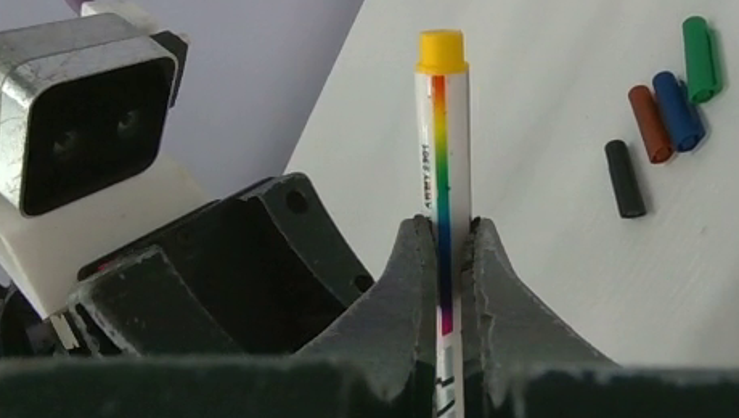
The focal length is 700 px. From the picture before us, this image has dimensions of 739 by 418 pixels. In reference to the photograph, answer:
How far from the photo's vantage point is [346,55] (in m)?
0.686

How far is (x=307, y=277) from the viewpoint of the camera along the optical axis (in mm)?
206

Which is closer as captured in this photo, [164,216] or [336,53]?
[164,216]

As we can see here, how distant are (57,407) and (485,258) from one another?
0.282ft

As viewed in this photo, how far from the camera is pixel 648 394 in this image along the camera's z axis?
33 millimetres

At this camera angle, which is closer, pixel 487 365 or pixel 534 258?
pixel 487 365

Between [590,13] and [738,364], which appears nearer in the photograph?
[738,364]

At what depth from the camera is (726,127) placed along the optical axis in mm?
281

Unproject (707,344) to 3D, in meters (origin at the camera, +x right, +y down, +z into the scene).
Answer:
(0.136, 0.055, 0.268)

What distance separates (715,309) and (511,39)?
23.6cm

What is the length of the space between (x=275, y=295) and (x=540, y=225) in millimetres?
202

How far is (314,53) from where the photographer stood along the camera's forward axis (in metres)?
0.729

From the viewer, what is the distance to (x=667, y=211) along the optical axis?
29.9 centimetres

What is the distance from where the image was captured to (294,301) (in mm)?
212

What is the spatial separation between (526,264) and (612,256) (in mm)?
62

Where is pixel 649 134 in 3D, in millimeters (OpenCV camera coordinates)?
(130, -34, 307)

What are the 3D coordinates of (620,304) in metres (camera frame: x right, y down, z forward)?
(0.116, 0.044, 0.311)

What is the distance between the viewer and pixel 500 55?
1.467 feet

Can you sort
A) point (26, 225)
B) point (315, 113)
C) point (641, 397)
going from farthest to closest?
point (315, 113)
point (26, 225)
point (641, 397)

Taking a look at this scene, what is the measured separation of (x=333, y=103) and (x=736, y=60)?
445 millimetres

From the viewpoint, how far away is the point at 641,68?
333 millimetres

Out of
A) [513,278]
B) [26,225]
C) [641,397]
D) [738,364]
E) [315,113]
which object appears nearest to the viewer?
[641,397]

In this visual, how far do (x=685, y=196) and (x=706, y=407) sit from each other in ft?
0.948
